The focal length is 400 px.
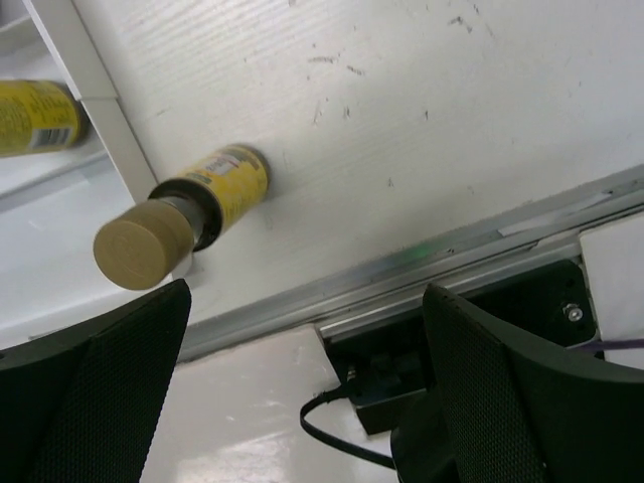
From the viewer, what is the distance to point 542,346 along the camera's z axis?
88 mm

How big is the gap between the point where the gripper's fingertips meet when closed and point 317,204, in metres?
0.141

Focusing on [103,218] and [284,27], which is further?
[103,218]

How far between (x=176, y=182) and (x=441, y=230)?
18.5cm

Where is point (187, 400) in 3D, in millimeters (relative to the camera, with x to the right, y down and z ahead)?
(-121, 138, 353)

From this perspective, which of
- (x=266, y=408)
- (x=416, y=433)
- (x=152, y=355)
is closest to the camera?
(x=152, y=355)

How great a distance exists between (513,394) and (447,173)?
210mm

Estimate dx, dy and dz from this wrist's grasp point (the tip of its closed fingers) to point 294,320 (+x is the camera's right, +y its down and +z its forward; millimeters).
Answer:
(-16, 43, 172)

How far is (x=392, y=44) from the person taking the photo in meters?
0.242

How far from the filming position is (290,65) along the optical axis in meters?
0.251

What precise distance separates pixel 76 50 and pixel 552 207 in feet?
1.069

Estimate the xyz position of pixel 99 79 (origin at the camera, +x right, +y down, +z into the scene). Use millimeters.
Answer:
(-143, -107, 249)

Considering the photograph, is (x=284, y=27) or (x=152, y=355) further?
(x=284, y=27)

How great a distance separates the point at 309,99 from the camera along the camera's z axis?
25.7 centimetres

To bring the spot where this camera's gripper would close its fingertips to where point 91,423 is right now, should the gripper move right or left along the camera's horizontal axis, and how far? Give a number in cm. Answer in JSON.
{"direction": "left", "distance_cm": 4.6}

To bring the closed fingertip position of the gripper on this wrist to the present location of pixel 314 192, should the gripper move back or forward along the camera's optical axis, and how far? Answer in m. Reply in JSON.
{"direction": "forward", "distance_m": 0.130}

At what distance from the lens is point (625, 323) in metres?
0.293

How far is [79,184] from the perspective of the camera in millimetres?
286

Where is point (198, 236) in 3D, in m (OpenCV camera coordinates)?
(-0.052, -0.004, 0.167)

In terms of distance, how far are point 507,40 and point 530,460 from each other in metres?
0.243

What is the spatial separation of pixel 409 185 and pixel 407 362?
14.6 centimetres

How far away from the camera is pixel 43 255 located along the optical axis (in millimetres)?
310

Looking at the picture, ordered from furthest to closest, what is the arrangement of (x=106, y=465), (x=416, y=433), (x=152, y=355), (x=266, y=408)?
(x=266, y=408) → (x=416, y=433) → (x=152, y=355) → (x=106, y=465)

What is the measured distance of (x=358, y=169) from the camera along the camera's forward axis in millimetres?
272

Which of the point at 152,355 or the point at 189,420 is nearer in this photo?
the point at 152,355

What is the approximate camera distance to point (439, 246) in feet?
0.951

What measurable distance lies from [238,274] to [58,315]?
0.530ft
